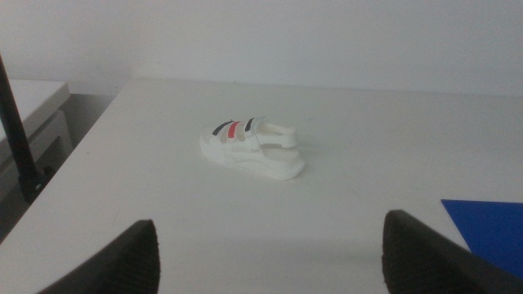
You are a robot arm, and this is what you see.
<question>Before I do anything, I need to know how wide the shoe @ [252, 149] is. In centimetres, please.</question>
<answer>6.1 cm.</answer>
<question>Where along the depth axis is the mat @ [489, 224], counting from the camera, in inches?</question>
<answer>13.8 in.</answer>
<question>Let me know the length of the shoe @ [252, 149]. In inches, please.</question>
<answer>4.2 in.</answer>
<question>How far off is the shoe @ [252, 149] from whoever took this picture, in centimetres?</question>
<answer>39.7 cm.</answer>
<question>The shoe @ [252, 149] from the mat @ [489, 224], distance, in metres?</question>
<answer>0.242 m.</answer>
